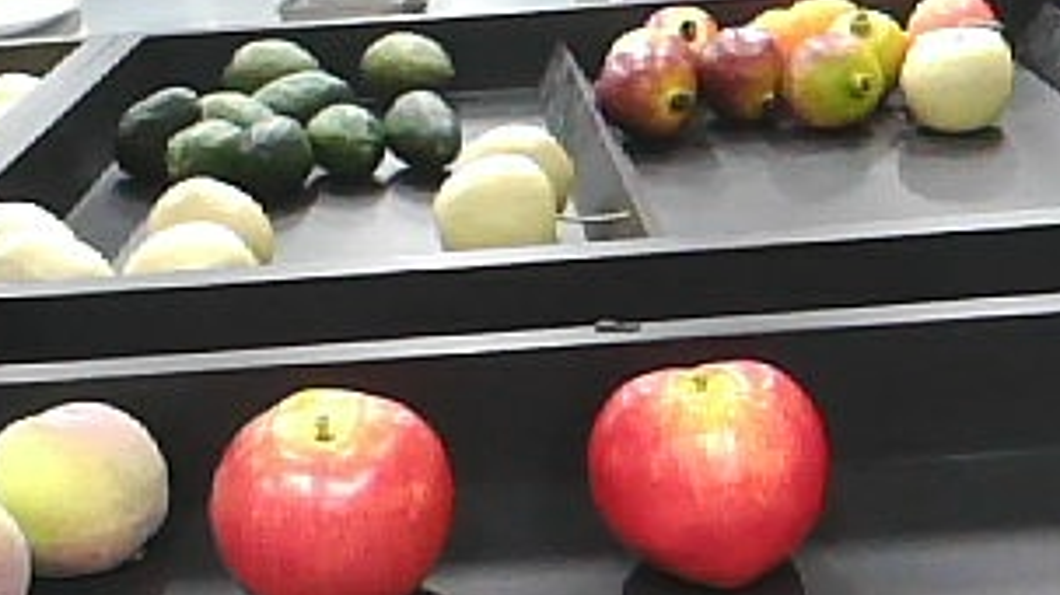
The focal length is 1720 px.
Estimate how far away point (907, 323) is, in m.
0.788
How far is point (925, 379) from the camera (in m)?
0.800
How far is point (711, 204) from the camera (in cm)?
119.6
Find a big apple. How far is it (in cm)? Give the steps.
Position in the image: (330, 491)
Edges: (211, 505), (453, 505)
Apparent size = 453 - 211 = 242 px
True size ~ 9.6 cm
Depth = focal length * true size / apparent size = 1720 * 9.6 / 242 = 68.2 cm
